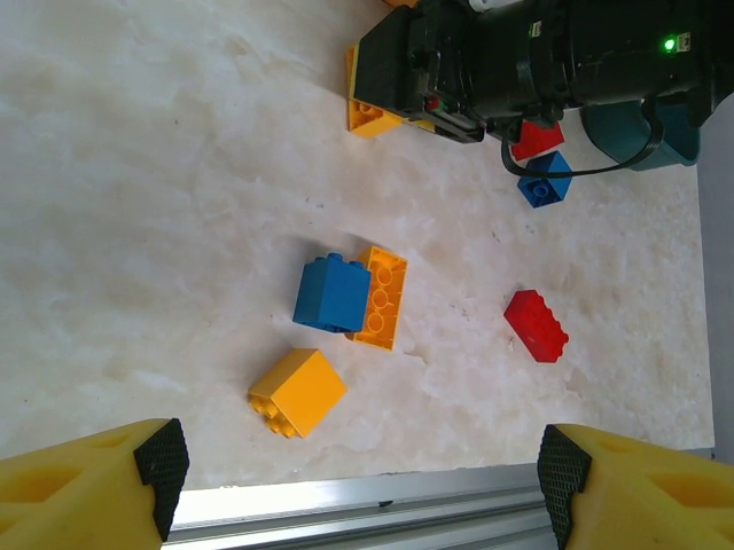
- For the red brick at column 536, row 325 to have a smaller x coordinate than the orange brick at column 381, row 296, which way must the x-axis increase across the image: left or right?
[a] right
[b] left
- [b]
- From the camera's angle, does the red brick at column 536, row 325 head right if it's pushed at the orange brick at column 381, row 296?
[a] yes
[b] no
- [b]
